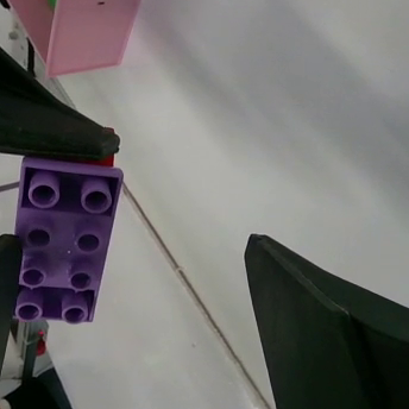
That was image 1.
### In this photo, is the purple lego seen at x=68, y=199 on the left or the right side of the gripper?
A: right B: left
B

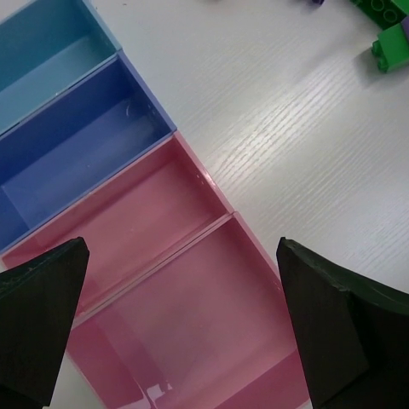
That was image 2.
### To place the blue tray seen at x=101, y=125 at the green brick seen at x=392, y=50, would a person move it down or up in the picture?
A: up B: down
A

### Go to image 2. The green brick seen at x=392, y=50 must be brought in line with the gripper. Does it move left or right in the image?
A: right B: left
B

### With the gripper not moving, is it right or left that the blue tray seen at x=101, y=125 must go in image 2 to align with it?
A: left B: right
B

